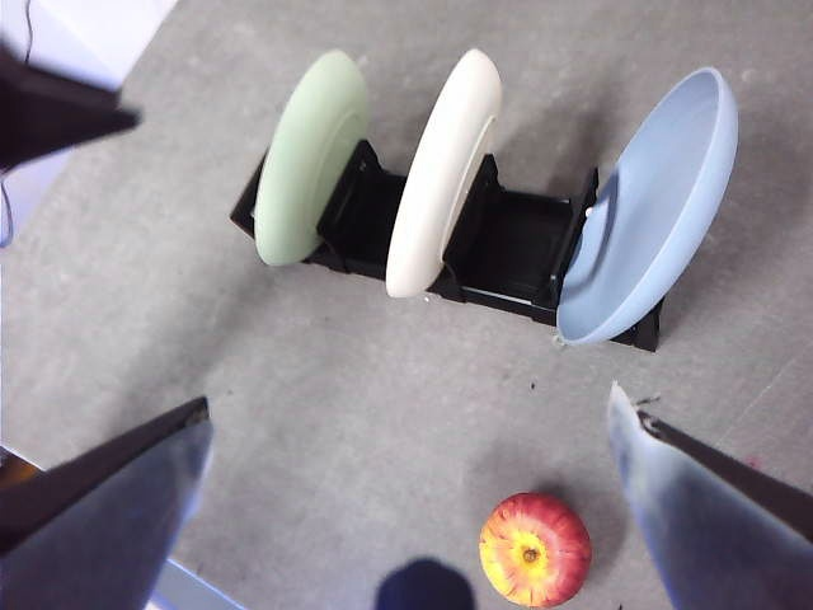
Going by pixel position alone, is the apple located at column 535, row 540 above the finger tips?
No.
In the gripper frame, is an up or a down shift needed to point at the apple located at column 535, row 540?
To aim directly at the apple located at column 535, row 540, the end effector must shift, in its own frame, down.
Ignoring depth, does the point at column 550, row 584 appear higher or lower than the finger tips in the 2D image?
In the 2D image, the point at column 550, row 584 appears lower than the finger tips.
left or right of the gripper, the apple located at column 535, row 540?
To grasp the apple located at column 535, row 540, the jaws have to slide right.
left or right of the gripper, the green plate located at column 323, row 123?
To grasp the green plate located at column 323, row 123, the jaws have to slide left.
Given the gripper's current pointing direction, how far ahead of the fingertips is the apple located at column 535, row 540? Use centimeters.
Counting only the direction the gripper points, the apple located at column 535, row 540 is ahead of the jaw tips by 16.8 cm.
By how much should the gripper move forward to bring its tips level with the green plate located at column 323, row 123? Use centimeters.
Projected onto the approach axis, the distance from the fingertips to the green plate located at column 323, row 123 comes to 36.5 cm.
